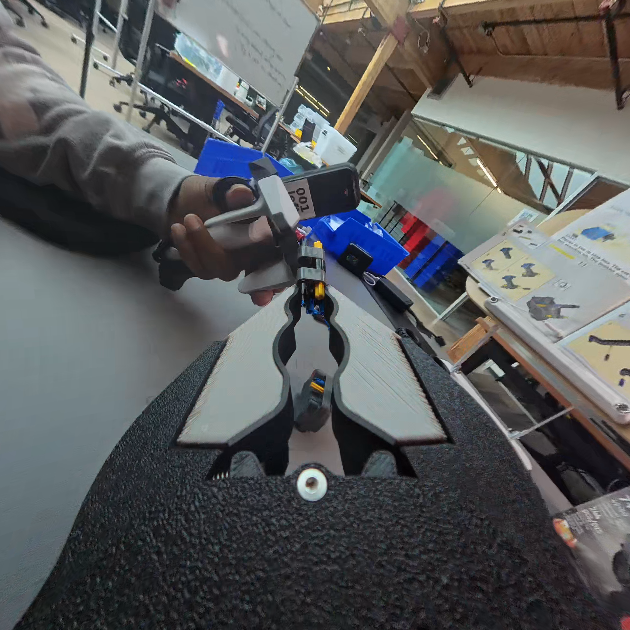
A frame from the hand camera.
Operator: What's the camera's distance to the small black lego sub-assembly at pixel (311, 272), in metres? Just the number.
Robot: 0.136
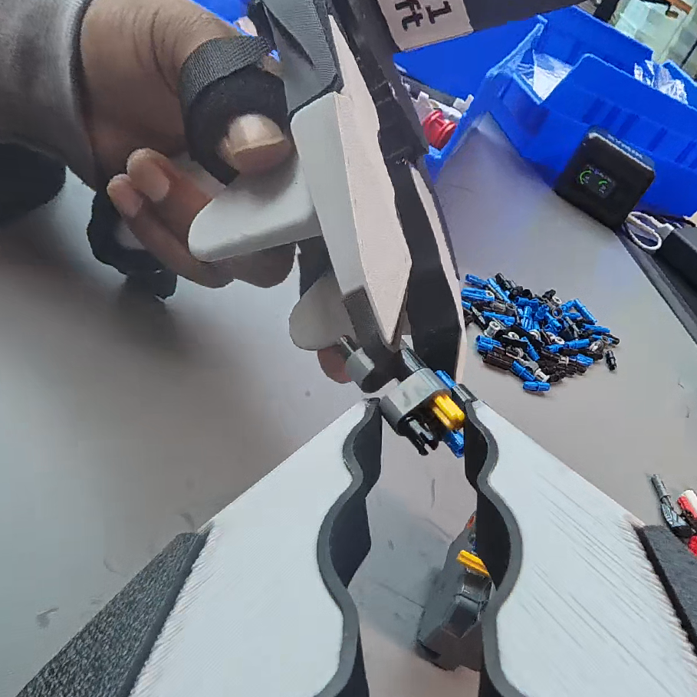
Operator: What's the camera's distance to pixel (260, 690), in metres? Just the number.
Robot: 0.066
